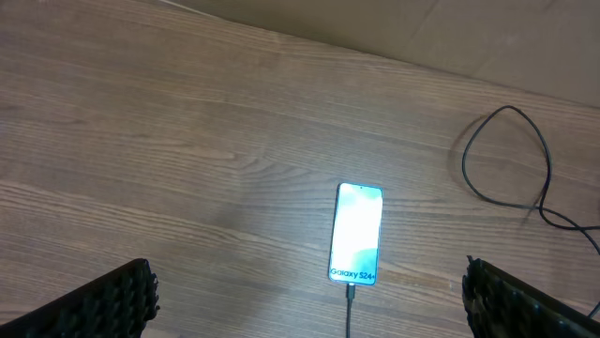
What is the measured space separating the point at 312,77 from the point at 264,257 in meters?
0.328

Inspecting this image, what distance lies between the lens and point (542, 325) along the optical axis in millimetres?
61

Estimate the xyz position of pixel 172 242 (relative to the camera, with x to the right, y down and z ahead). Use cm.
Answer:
(-19.8, 11.3, 46.9)

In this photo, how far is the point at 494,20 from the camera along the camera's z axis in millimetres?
461

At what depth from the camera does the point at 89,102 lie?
1.672 feet

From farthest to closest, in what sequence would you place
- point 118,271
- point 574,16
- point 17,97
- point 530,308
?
point 17,97, point 574,16, point 118,271, point 530,308

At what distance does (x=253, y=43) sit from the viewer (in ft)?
1.861

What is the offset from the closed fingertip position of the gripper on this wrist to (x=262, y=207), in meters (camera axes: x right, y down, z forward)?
(-0.061, 0.027, 0.400)

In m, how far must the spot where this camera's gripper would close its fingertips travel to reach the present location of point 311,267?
0.404

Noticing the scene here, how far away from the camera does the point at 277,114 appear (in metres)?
0.537

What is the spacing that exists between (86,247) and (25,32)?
0.398 meters

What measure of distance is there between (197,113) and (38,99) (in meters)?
0.260

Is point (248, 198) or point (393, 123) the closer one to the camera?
point (248, 198)

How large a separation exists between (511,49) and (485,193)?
0.249 metres

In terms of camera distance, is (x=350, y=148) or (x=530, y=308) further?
(x=350, y=148)

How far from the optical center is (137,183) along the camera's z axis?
486 millimetres

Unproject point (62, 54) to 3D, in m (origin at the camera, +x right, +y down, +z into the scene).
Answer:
(-0.417, -0.200, 0.526)

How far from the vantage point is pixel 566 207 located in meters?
0.548

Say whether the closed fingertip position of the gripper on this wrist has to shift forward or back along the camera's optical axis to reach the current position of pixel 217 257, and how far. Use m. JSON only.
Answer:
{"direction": "forward", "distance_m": 0.375}

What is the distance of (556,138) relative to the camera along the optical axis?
1.904 ft

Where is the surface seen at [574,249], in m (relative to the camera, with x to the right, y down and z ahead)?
(0.480, 0.140, 0.529)

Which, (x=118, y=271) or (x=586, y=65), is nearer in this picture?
(x=118, y=271)

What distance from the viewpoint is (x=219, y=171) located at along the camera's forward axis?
19.80 inches

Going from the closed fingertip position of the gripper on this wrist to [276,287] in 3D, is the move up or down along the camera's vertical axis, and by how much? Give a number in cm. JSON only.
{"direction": "down", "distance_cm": 14.8}

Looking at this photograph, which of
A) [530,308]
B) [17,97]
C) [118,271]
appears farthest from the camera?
[17,97]

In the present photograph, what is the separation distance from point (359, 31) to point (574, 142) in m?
0.467

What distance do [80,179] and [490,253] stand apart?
685 millimetres
